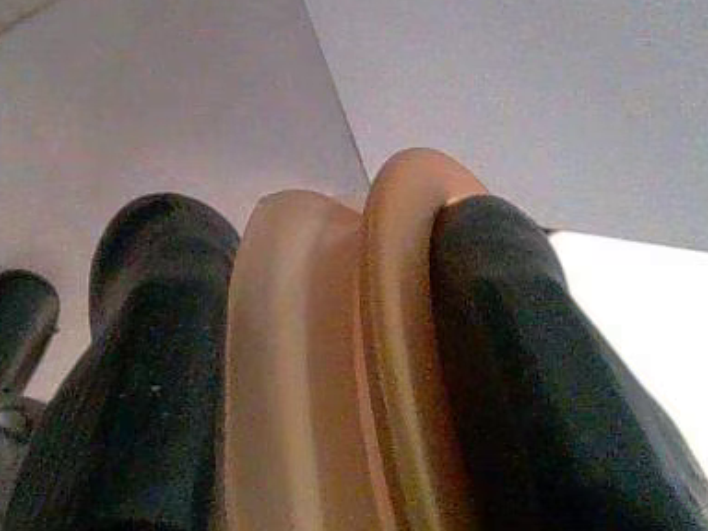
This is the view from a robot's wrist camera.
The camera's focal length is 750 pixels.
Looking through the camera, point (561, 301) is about 0.078 metres away.
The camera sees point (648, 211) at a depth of 0.381 metres.
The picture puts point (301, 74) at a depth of 0.638 metres.
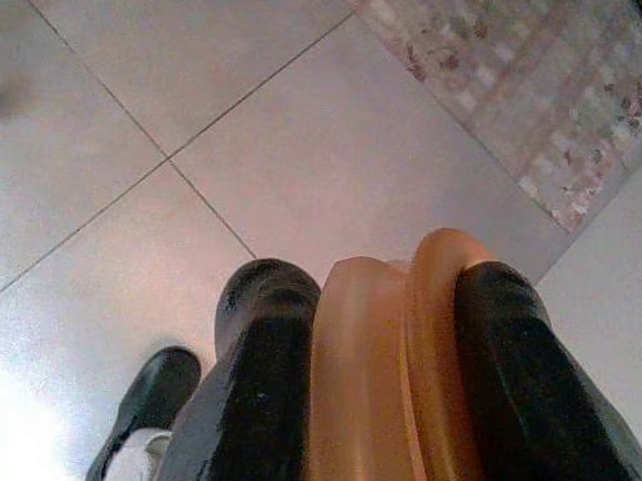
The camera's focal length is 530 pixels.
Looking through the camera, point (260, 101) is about 0.678 metres away.
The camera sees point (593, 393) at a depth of 0.062 metres.
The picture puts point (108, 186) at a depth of 0.619 metres.
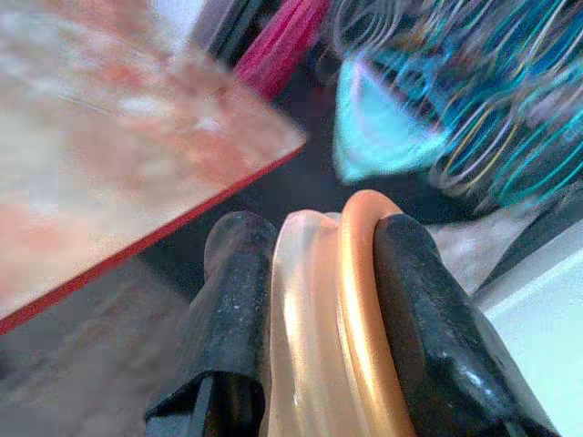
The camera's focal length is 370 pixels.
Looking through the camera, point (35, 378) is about 0.807 metres away.
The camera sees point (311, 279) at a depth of 0.081 metres.
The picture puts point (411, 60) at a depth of 0.617 metres.
